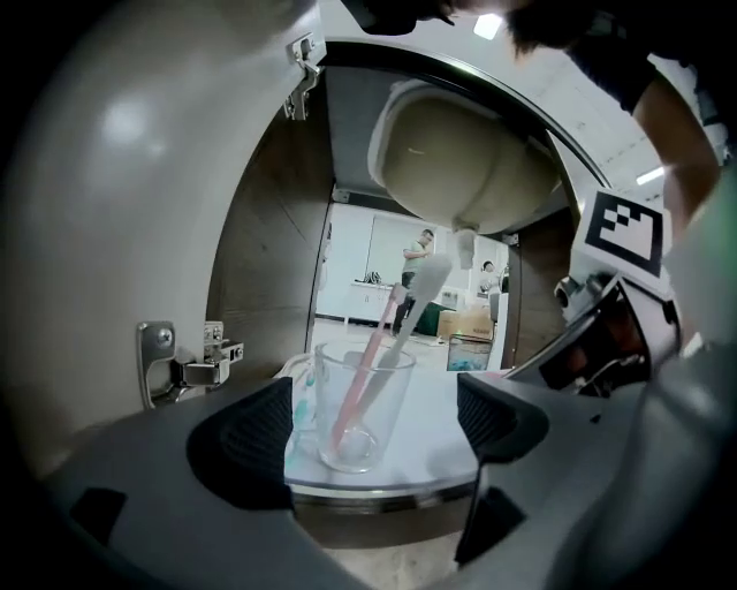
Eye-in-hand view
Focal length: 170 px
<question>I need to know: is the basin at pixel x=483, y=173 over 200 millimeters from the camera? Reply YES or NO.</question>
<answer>YES</answer>
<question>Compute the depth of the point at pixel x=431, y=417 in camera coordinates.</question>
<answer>197 millimeters or so.</answer>
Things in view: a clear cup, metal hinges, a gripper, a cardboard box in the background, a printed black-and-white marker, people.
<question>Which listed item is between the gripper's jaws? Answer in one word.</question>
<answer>cup</answer>
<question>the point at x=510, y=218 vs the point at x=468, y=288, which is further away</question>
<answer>The more distant is the point at x=468, y=288.</answer>
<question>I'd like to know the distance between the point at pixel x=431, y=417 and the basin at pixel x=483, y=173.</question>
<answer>424 millimeters</answer>
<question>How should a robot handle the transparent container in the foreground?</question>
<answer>Grip it gently by its sides and keep it upright so that nothing falls out.</answer>
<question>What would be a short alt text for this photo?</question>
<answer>Gripper around cup holding toothbrushes</answer>
